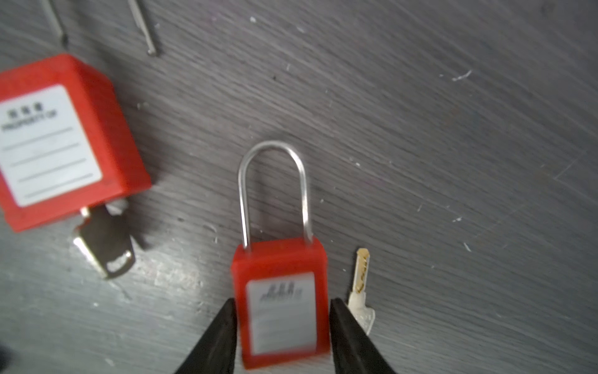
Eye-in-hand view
Operator: Work out how far left or right the key seen at (364, 313) is from the claw. Reply in plain English.
Robot: Maybe 4.5 cm to the right.
Operator: Is the closest approach of the TCP's axis to the red padlock seen at (277, 269) within 1.1 cm?
Robot: No
Operator: How far must the jaws travel forward to reach the level of the key seen at (364, 313)? Reply in plain English.
Robot: Roughly 1.2 cm ahead of the tips.
